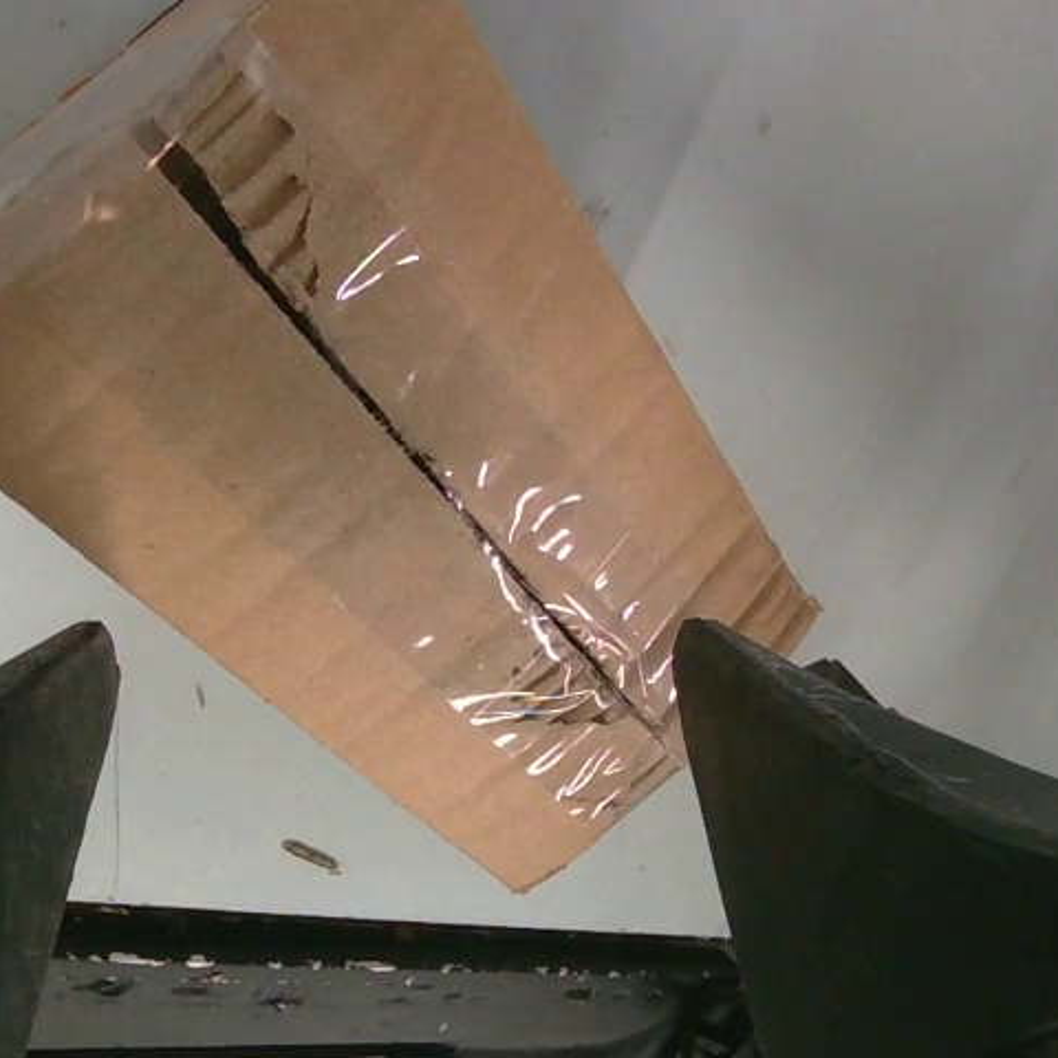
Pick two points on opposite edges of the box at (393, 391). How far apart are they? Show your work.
Real size ≈ 9.5 cm
Opposite edges: (175, 623), (571, 204)
Size in the image = √((571 - 175)² + (623 - 204)²) = 577 px
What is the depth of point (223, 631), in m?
0.159
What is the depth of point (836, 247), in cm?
34.8
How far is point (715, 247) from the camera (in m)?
0.323
